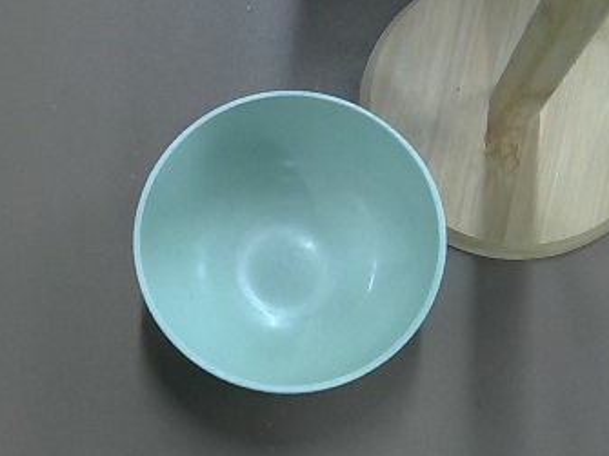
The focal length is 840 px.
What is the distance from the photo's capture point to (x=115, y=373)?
403 millimetres

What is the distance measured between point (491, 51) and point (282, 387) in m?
0.205

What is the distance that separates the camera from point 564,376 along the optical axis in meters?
0.402

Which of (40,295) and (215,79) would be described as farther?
(215,79)

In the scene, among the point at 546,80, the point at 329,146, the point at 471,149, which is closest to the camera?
the point at 546,80

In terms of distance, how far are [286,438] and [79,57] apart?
0.226 m

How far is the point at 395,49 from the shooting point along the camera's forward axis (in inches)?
17.07

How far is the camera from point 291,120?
0.388 metres

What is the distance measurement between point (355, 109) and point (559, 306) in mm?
138

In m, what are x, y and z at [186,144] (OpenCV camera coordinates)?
(-0.053, -0.037, 0.374)

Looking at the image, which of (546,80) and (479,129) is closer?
(546,80)

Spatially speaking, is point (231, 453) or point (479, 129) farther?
point (479, 129)

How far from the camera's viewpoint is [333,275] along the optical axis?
1.326 ft

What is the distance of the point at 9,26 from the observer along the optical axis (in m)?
0.449

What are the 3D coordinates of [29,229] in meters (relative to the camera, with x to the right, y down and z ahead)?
(-0.140, 0.001, 0.421)

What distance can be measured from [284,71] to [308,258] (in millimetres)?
103

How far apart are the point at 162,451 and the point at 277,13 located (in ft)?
0.763

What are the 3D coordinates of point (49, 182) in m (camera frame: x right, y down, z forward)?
(-0.131, -0.023, 0.427)

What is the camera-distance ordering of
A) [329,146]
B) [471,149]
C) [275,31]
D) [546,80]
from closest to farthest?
1. [546,80]
2. [329,146]
3. [471,149]
4. [275,31]

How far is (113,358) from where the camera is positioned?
40.4cm

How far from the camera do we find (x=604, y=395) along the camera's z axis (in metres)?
0.400

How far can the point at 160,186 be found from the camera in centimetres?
37.1

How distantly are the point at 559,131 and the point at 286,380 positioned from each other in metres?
0.183
